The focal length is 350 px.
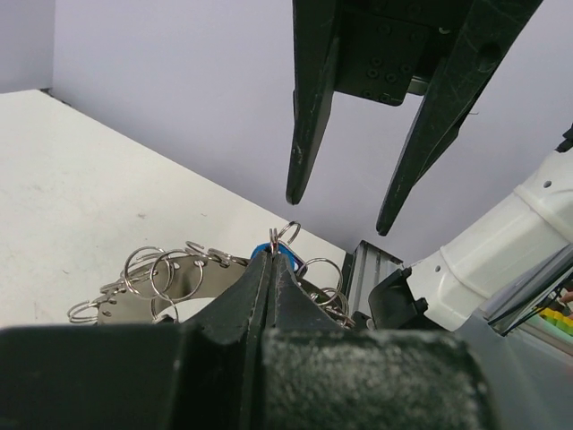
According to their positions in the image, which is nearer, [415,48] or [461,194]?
[415,48]

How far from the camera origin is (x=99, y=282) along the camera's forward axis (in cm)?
41.0

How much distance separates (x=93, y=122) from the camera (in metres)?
0.682

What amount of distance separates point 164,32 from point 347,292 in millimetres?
569

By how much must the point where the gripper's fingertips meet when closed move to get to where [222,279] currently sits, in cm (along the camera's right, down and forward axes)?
(-2.4, 1.1, 1.4)

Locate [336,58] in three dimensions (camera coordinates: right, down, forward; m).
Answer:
(0.023, -0.072, 0.158)

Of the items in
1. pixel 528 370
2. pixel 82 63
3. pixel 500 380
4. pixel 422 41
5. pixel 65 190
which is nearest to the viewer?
pixel 422 41

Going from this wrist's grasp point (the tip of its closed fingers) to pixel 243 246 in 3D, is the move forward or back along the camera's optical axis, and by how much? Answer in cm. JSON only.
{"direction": "forward", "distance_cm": 41.5}

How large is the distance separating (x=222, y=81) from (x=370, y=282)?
0.451m

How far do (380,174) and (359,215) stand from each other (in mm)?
92

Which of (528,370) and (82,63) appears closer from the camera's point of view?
(528,370)

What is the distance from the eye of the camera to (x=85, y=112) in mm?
760

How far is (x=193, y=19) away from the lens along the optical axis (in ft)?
2.018

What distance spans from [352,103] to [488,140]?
0.227 metres

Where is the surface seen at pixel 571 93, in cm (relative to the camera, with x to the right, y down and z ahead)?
(41.7, -18.2, 50.5)

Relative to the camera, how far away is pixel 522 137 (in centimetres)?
54.7

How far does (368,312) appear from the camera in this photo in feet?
1.813

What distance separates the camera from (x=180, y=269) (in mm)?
163

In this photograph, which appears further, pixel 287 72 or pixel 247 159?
pixel 247 159

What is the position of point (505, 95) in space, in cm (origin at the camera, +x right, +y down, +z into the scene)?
(33.5, -18.8, 52.9)

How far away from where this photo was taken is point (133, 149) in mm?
664

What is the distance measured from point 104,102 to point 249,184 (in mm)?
356

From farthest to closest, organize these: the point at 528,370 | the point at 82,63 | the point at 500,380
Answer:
the point at 82,63 > the point at 528,370 > the point at 500,380

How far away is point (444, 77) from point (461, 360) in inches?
5.11

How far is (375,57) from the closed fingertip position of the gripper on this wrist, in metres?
0.106

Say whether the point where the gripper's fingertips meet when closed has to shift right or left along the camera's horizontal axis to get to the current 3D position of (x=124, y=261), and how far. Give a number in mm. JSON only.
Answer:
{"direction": "left", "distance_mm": 200}

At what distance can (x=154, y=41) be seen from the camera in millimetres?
652
